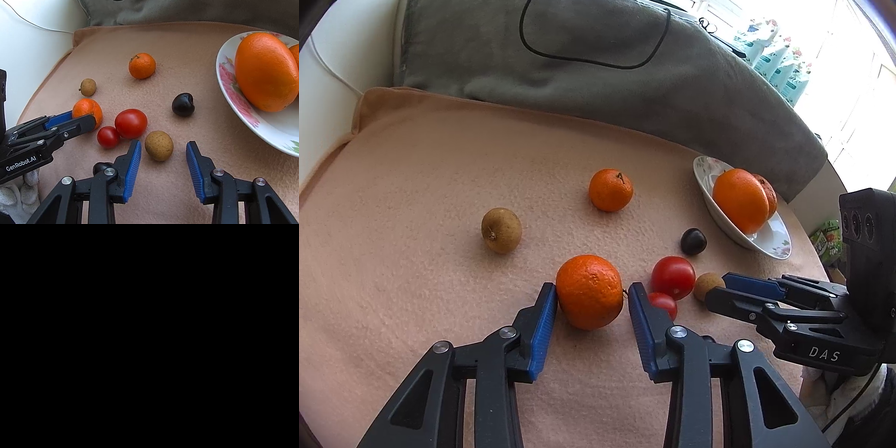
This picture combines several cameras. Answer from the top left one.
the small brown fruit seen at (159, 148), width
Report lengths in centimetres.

2.8 cm or so.

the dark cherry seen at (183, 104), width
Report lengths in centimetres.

2.2 cm or so.

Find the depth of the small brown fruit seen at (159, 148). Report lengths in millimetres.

Depth: 118 mm.

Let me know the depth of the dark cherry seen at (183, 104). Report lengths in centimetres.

About 14.0 cm from the camera.

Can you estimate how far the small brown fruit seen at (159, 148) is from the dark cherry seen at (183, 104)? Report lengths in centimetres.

I'd say 4.9 cm.

